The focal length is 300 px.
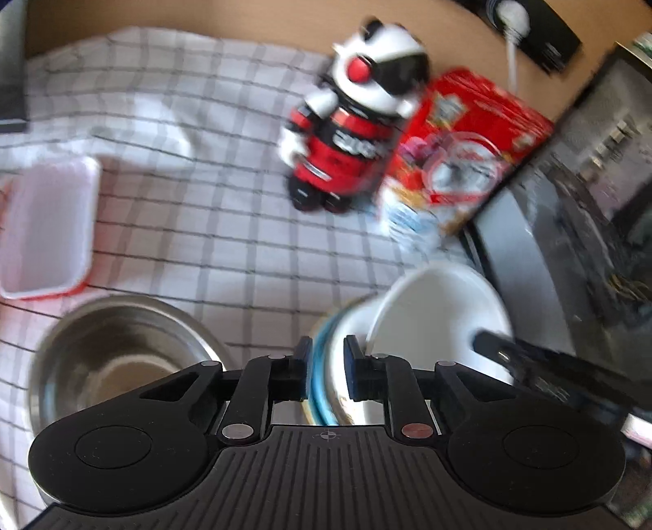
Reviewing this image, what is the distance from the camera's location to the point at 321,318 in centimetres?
30.9

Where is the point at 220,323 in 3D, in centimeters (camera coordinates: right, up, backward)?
(-9.8, -5.1, -26.8)

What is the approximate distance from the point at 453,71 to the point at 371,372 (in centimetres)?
24.5

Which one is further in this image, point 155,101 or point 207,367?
point 155,101

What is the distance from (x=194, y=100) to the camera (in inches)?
11.59

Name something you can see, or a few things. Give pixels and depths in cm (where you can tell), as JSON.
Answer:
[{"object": "checked cloth", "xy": [212, 228], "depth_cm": 31.5}, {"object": "panda robot toy", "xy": [351, 135], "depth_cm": 27.4}, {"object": "white bowl", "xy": [438, 314]}, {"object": "blue-edged plate", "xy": [320, 367], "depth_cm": 19.8}, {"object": "steel bowl", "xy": [122, 359], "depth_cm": 20.7}, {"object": "dark metal case", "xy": [579, 220], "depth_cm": 30.0}]

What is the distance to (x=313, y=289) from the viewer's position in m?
0.32

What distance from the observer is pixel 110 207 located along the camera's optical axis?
27.7cm

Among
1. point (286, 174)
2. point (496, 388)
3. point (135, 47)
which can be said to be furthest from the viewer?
point (286, 174)

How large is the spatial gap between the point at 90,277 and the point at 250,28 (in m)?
0.32

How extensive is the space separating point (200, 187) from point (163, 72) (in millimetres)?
159

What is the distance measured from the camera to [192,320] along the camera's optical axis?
0.20 m

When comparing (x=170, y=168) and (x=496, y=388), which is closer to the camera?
(x=496, y=388)

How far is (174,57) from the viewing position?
0.26 m

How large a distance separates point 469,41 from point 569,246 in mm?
308

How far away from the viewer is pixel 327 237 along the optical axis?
0.37m

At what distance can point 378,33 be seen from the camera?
201mm

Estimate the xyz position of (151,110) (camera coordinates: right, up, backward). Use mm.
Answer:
(-201, 182, -275)
